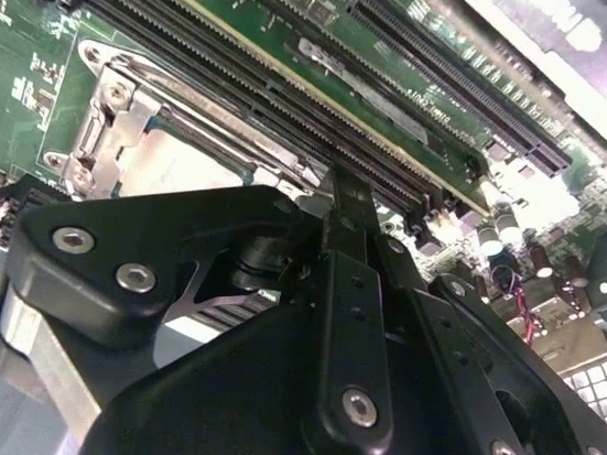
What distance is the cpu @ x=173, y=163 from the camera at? 16.6 cm
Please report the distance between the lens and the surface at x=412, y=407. 7.8 cm
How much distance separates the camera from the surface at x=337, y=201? 13.6 cm
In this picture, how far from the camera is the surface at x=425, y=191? 16.4 cm
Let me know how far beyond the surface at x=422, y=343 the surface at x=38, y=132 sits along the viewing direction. 8.7 cm
